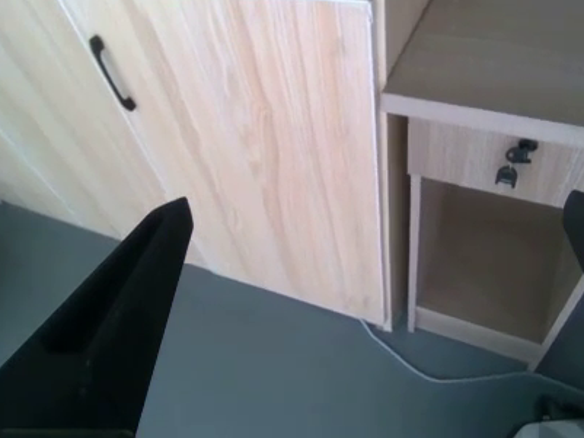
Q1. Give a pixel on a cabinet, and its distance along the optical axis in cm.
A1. (x=273, y=121), 55.9 centimetres

